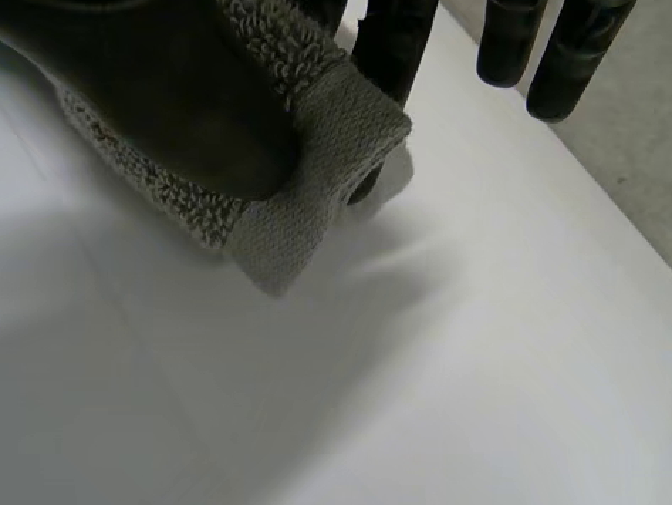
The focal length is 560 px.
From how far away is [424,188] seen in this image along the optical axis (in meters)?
0.38

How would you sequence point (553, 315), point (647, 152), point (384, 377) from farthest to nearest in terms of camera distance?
point (647, 152) > point (553, 315) > point (384, 377)

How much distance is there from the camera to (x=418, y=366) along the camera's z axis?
29.2 centimetres

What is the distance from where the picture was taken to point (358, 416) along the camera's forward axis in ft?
0.84

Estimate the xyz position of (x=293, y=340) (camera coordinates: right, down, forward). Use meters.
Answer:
(-0.020, 0.041, 0.259)

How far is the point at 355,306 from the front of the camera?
0.954ft

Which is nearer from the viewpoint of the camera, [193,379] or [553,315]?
[193,379]

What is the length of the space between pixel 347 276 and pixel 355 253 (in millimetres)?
18

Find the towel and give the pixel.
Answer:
(323, 179)

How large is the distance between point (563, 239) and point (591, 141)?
171mm

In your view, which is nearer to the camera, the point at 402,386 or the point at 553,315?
the point at 402,386

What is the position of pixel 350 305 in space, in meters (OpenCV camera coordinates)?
(0.007, 0.027, 0.289)

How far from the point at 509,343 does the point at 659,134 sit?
1.069 feet

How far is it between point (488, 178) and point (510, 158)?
5.8cm

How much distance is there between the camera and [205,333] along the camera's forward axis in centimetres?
23.7

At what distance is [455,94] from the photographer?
0.49 m

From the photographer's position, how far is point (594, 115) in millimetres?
560

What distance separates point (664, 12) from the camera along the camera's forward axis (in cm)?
51.0
